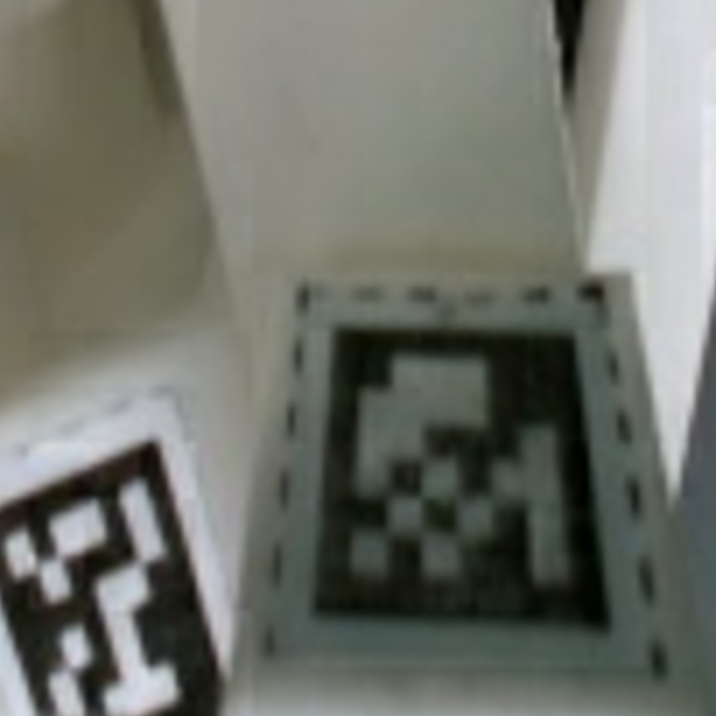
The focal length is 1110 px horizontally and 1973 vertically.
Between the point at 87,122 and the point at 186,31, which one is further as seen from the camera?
the point at 87,122

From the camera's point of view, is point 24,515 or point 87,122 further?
point 87,122

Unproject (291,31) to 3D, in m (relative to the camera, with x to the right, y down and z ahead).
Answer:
(-0.006, -0.016, 0.093)

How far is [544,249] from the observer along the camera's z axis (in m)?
0.09

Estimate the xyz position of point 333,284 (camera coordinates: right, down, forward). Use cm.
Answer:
(-0.2, -0.4, 9.8)

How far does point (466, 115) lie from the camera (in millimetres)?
94

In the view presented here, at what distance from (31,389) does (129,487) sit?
0.036 ft

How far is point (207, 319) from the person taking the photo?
4.17 inches

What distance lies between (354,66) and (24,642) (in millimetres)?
49

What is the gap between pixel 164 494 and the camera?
10.9 centimetres

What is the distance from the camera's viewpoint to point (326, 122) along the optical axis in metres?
0.10

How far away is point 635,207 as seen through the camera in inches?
6.71

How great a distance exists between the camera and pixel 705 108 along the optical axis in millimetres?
164

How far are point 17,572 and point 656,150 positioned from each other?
10.1 cm

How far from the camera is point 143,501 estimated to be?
110 millimetres

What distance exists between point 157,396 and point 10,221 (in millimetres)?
40

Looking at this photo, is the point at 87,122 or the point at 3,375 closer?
the point at 3,375

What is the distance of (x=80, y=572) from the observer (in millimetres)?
112

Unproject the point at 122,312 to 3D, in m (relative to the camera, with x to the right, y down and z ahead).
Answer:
(-0.024, -0.003, 0.112)

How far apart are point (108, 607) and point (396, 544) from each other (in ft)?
0.16
